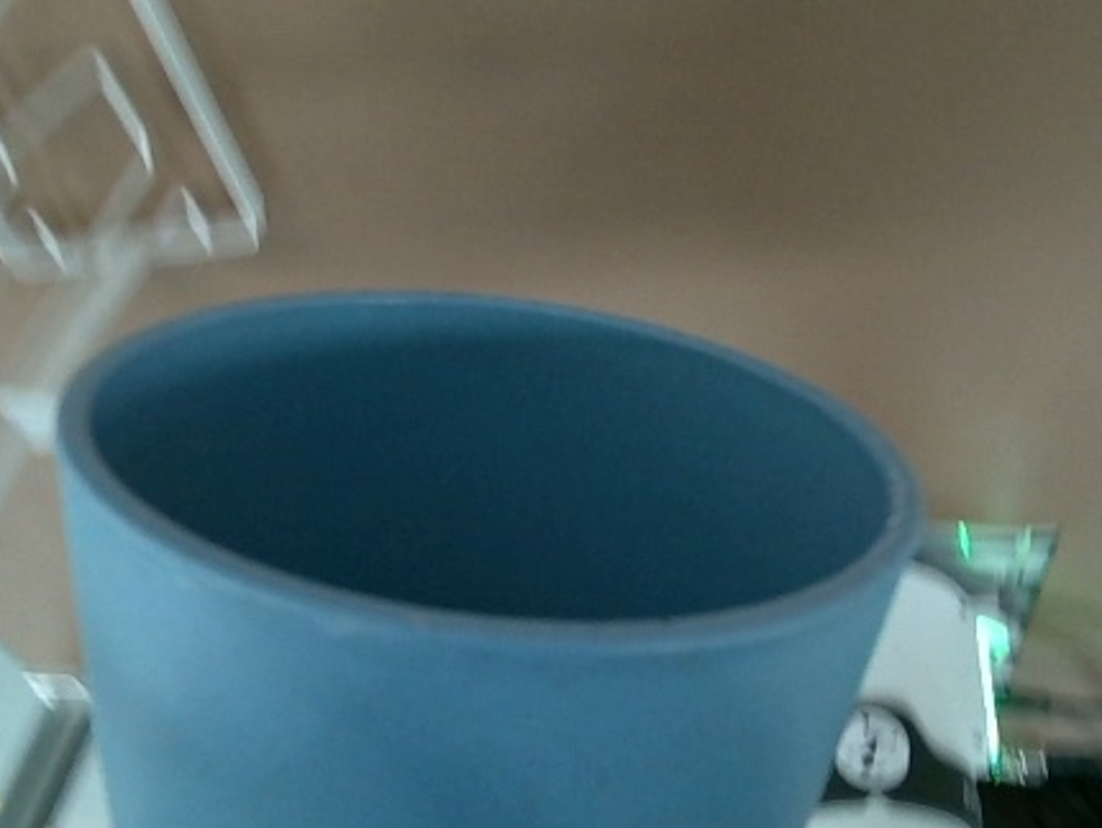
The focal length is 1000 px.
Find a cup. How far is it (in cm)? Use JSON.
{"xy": [465, 683], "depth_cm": 6.7}
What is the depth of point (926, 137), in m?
0.373
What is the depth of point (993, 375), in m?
0.456
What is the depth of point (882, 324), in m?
0.442
